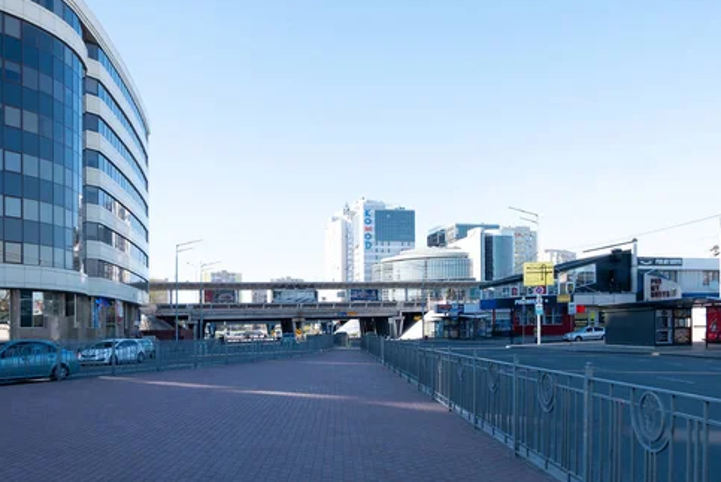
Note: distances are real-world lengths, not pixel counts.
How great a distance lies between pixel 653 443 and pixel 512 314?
7244 centimetres

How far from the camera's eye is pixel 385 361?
108 feet

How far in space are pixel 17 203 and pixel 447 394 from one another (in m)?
36.0

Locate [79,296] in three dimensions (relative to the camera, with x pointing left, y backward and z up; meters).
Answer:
(19.53, -53.90, -3.83)

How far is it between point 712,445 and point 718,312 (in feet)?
145

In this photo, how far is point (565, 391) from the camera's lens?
797 cm

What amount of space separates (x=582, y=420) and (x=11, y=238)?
42570 mm

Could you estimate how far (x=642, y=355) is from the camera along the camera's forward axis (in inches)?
1529

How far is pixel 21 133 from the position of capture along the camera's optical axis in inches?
1736

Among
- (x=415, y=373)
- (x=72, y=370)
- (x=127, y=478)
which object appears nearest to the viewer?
(x=127, y=478)

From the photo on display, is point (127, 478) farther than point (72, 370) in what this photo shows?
No

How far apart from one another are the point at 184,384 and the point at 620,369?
14356 mm

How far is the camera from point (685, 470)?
5556 millimetres

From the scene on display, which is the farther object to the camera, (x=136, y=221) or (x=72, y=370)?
(x=136, y=221)

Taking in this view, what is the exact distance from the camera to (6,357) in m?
23.3

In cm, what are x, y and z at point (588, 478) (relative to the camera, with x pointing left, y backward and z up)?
(-213, -716, -221)

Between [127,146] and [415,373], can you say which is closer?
[415,373]

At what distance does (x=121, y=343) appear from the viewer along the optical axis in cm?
3270

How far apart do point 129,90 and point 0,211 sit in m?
29.8

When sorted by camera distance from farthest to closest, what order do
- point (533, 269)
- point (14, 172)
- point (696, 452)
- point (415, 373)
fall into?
point (533, 269), point (14, 172), point (415, 373), point (696, 452)

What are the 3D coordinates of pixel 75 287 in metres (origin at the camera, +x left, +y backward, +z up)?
(18.45, -50.10, -2.98)

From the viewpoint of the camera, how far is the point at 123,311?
69.6 m

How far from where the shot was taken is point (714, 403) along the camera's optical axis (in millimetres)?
5253
